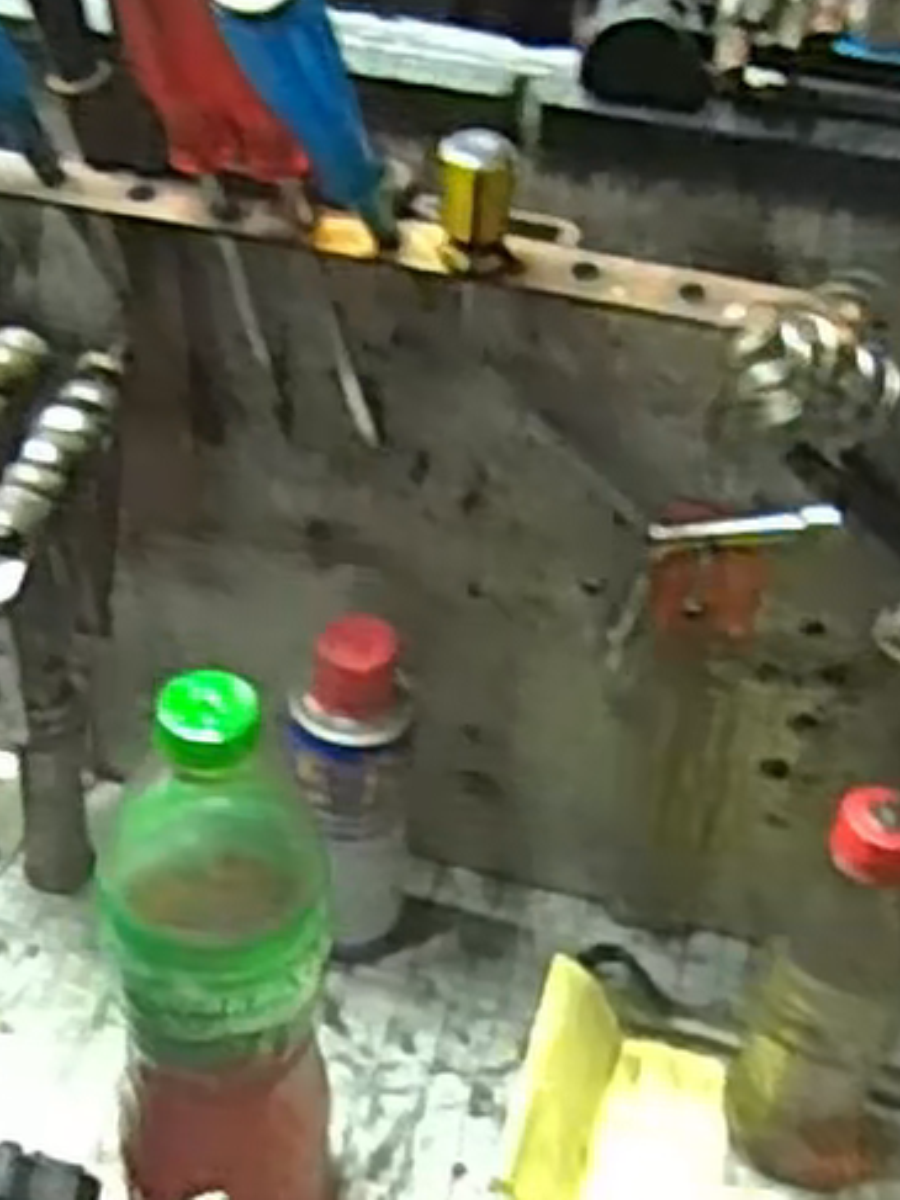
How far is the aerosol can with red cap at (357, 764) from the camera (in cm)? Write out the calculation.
Edges: (348, 612), (348, 956)
Physical size ≈ 14.5 cm
Apparent size = 956 − 612 = 344 px
Focal length ≈ 1810 px
Depth = focal length × physical size ÷ apparent size = 1810 × 14.5 ÷ 344 = 76.3 cm
